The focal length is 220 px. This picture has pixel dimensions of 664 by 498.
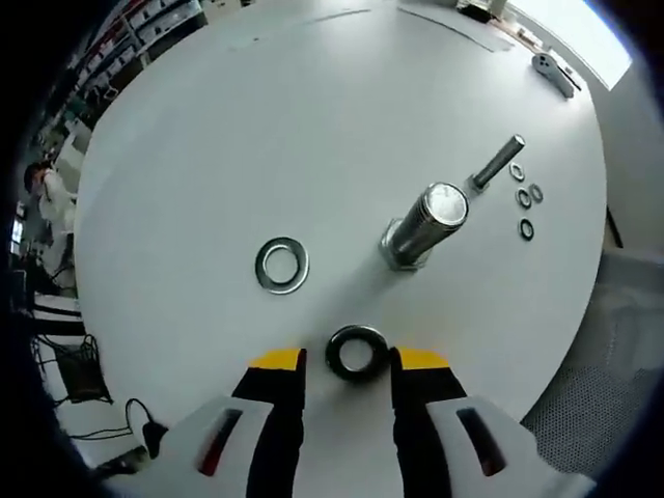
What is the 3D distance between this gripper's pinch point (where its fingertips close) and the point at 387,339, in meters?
0.029

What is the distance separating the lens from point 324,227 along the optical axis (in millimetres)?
141

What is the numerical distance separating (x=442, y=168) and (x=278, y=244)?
133 millimetres

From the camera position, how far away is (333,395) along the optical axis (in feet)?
0.392

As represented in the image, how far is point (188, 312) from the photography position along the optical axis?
13.1 centimetres

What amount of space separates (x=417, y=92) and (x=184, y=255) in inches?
10.13

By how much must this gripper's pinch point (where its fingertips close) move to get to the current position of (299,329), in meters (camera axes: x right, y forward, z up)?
(-0.026, 0.005, 0.003)

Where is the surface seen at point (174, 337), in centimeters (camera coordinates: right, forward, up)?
(-13.6, 12.7, -6.8)

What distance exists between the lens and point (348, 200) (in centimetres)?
14.5

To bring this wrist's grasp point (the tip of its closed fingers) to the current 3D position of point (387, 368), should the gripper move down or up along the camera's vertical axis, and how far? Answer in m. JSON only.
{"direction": "down", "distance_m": 0.022}

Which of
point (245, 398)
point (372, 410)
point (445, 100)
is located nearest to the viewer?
point (245, 398)

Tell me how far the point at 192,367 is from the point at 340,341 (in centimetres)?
12.0

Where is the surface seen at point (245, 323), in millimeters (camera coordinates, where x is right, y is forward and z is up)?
(-66, 130, -47)

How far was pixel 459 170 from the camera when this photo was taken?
0.488 ft

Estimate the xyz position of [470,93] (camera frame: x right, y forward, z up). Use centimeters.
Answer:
(14.3, 17.1, 18.0)

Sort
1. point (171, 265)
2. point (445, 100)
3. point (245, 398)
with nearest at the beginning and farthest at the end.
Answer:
point (245, 398)
point (171, 265)
point (445, 100)

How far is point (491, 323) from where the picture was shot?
0.412ft

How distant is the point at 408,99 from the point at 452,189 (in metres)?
0.154

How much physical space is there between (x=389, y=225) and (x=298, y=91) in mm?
161

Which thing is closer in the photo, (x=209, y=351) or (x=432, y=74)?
(x=209, y=351)

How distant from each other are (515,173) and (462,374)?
177 mm

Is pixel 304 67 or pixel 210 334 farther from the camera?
pixel 304 67

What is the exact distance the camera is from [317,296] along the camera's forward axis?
0.436 ft

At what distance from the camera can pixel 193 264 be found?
0.138m

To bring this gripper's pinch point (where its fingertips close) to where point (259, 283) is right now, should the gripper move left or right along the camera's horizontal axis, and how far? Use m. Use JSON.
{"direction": "left", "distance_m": 0.052}

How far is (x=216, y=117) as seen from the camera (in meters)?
0.169

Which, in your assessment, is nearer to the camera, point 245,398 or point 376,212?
point 245,398
